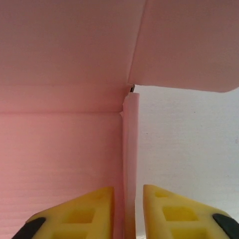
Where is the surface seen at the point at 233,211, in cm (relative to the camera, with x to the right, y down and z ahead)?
(7.0, 5.6, 11.6)

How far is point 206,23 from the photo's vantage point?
2.03 inches

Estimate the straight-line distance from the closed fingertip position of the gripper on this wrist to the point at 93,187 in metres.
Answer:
0.03

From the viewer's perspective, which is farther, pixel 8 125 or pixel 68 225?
pixel 8 125

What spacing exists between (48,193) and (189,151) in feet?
0.28

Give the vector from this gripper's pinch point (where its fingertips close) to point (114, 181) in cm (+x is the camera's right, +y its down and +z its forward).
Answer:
(-0.6, 0.1, 2.0)

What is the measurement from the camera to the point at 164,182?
115 mm

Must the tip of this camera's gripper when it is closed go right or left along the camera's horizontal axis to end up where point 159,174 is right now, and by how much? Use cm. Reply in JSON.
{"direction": "right", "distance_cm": 2.0}

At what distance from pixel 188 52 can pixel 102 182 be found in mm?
83

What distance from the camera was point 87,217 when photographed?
0.07 meters

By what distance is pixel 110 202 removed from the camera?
7.7 cm

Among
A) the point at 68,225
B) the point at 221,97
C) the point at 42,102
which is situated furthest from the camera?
the point at 221,97

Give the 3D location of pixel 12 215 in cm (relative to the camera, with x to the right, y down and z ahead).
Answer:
(-5.9, 5.3, 10.9)

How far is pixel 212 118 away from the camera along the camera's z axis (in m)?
0.12

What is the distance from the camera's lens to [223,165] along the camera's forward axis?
119 mm

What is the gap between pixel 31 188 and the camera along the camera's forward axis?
0.364ft

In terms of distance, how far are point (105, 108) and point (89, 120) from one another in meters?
0.01

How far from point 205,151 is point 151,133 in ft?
0.12

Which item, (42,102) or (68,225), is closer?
(68,225)

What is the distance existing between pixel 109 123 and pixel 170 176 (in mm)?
49

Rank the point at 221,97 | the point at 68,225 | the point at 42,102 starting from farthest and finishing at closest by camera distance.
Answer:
the point at 221,97, the point at 42,102, the point at 68,225

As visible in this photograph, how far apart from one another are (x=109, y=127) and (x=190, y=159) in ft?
0.18

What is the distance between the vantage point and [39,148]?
0.11m

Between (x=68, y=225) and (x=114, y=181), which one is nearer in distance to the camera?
(x=68, y=225)

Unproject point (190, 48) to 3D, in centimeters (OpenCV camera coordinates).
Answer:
(2.3, -2.3, 6.1)

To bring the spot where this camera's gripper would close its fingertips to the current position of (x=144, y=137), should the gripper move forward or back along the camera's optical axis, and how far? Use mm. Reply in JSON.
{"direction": "forward", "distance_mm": 24}

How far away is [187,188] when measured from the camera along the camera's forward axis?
11.6cm
